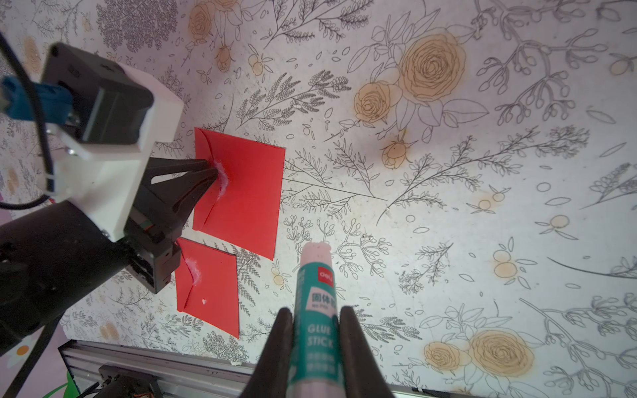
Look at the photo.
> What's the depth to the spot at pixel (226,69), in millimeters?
Roughly 198 mm
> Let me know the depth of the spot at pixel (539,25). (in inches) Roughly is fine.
Roughly 5 in
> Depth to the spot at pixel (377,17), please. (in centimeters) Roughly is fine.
Roughly 15 cm
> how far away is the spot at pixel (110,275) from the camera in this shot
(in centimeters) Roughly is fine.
Roughly 14 cm
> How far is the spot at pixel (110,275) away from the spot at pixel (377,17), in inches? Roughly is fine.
Roughly 9 in
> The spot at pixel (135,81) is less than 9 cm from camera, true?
No
